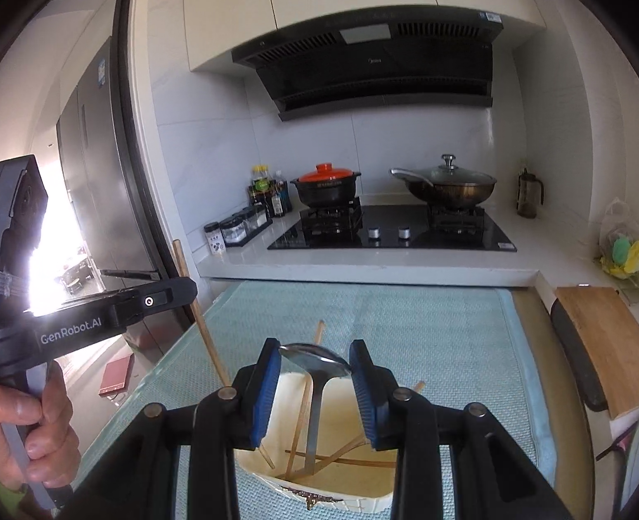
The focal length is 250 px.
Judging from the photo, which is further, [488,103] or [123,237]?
[123,237]

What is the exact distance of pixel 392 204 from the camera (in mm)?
1034

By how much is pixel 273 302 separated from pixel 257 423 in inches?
22.57

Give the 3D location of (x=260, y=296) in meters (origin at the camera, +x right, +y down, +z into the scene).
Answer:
(-0.158, 0.098, 0.667)

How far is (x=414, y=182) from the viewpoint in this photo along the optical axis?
2.298 feet

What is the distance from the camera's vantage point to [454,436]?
61 mm

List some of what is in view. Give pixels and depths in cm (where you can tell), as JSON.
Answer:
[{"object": "metal spoon", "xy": [316, 359], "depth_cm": 10.2}, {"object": "light teal mat", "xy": [441, 343], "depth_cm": 41.8}, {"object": "lidded wok", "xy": [446, 184], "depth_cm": 61.7}, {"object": "tray", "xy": [359, 500]}]

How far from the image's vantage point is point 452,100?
73.0cm

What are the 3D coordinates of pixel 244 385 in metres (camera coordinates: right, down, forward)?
(-0.028, 0.046, 0.083)

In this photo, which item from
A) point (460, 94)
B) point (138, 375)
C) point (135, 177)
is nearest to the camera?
point (135, 177)

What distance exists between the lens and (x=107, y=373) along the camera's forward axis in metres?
1.370

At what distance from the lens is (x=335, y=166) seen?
1.095 meters

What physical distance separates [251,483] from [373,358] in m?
0.296

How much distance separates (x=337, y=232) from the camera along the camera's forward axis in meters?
0.833

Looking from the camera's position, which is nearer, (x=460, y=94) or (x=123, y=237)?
(x=460, y=94)

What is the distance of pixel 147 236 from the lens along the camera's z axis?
2.416ft

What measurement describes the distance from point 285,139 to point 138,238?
2.548ft

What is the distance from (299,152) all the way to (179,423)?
46.75 inches
